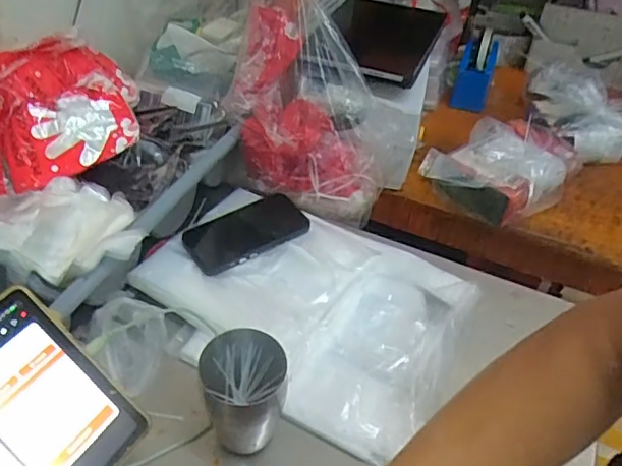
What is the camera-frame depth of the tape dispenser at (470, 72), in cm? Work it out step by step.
Edges: (486, 29), (465, 110)
Actual size across the line of sight ~ 15.7 cm
Size in the image = sqrt((486 - 465)**2 + (110 - 29)**2) = 84 px
Focal length ~ 570 px
Depth = focal length * actual size / size in the image = 570 * 15.7 / 84 = 106.5 cm
